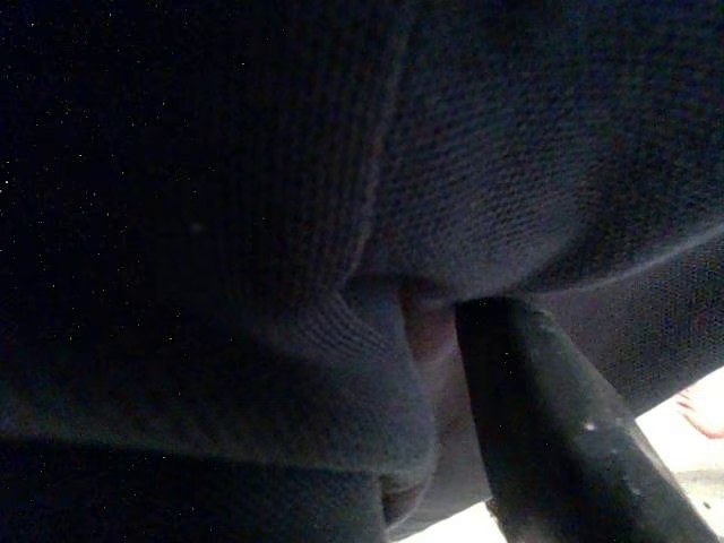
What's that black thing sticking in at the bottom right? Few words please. Probably a gripper finger
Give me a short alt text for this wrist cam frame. Close-up of draped, folded material
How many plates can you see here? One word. Zero
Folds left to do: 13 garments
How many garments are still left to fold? There are 13 garments left to fold.
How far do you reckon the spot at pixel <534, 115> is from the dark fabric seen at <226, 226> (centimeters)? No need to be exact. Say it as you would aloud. Four centimetres.
